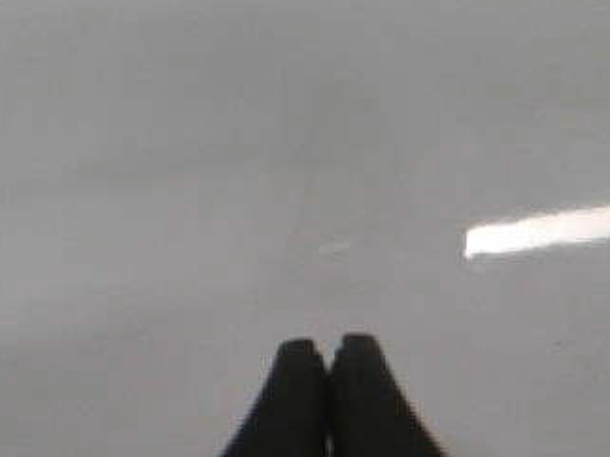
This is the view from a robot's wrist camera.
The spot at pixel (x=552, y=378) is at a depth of 18.3 cm.
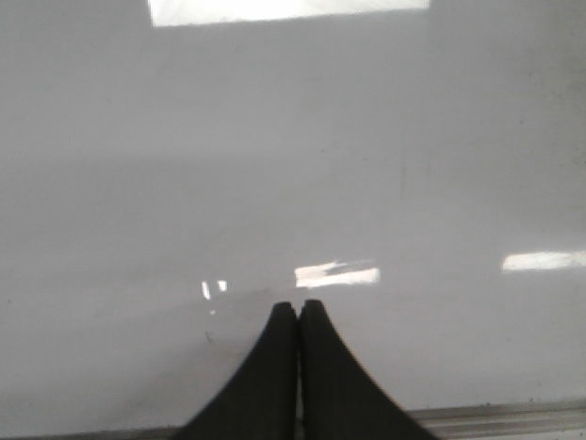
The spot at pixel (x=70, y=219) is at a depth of 14.2 cm.
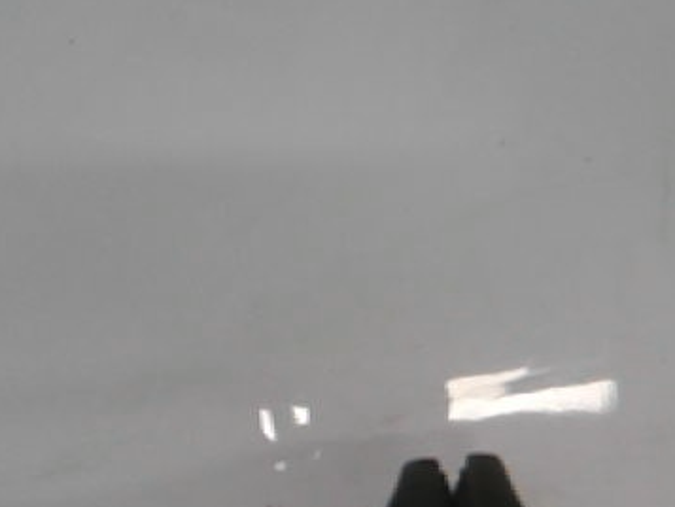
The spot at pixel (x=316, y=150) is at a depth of 14.7 cm.
